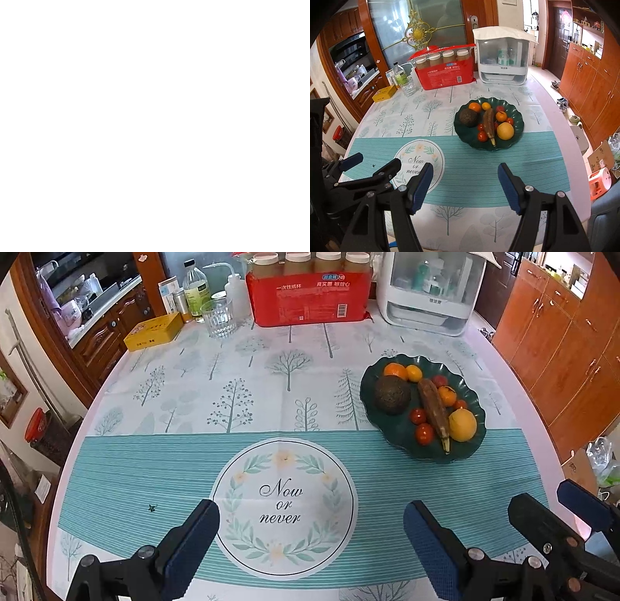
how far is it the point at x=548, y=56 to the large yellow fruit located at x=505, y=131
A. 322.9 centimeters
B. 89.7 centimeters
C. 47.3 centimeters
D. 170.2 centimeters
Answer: A. 322.9 centimeters
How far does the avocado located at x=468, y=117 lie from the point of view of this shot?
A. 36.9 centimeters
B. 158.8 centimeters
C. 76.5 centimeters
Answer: A. 36.9 centimeters
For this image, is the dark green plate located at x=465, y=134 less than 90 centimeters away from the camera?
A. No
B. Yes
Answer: B. Yes
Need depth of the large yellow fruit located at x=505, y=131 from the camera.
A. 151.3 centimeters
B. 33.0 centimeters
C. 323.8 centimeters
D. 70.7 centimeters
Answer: B. 33.0 centimeters
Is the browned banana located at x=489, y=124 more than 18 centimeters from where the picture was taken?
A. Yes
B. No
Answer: A. Yes
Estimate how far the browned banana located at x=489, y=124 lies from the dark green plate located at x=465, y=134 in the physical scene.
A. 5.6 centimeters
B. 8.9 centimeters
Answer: B. 8.9 centimeters
